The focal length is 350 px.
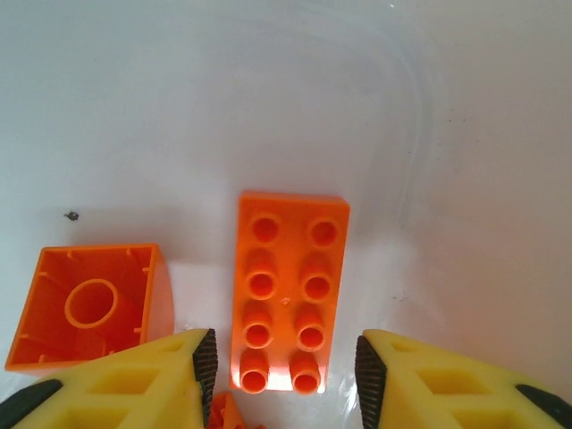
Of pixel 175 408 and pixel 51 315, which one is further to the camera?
pixel 51 315

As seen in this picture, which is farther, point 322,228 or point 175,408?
point 322,228

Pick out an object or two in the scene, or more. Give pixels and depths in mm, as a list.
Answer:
- flat orange brick (288, 290): 102 mm
- white tub (269, 107): 96 mm

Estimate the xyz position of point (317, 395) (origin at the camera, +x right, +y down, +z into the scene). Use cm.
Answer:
(1.3, 6.4, 12.4)

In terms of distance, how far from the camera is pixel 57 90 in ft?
0.298

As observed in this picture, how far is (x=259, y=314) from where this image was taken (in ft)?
0.337

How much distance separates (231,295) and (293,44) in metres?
0.075

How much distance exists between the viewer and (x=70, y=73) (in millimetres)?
90

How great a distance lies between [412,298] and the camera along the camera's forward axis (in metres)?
0.113

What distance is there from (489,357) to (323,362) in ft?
0.206

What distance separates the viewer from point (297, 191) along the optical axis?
10.3cm

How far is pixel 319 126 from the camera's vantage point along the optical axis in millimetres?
98

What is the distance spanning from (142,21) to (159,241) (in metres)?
0.059

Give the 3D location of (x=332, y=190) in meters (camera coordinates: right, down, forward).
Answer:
(0.015, -0.007, 0.104)

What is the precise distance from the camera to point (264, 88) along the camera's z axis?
94 mm

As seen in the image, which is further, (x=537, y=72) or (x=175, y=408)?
(x=537, y=72)

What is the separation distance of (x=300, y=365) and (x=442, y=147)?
0.077 m

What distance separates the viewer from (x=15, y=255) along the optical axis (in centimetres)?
10.2
